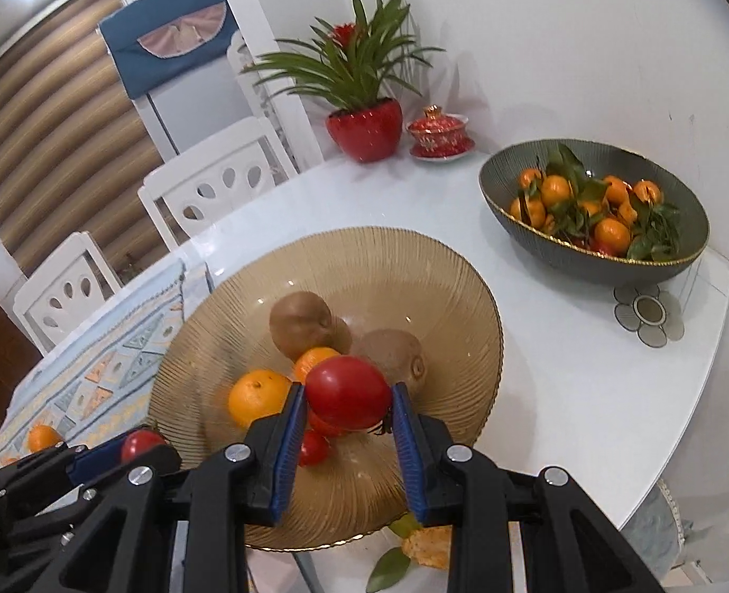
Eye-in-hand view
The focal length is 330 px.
**Question:** Please tell me the depth of the surface at 314,127 as seen from the camera.
a. 1463 millimeters
b. 307 millimeters
c. 141 millimeters
d. 670 millimeters
**Answer:** d.

**Question:** Please tell me the depth of the surface at 580,465 as seen from the camera.
a. 295 millimeters
b. 162 millimeters
**Answer:** b.

**Question:** Please tell me the depth of the surface at 144,164 as seen from the camera.
a. 1406 millimeters
b. 685 millimeters
**Answer:** a.

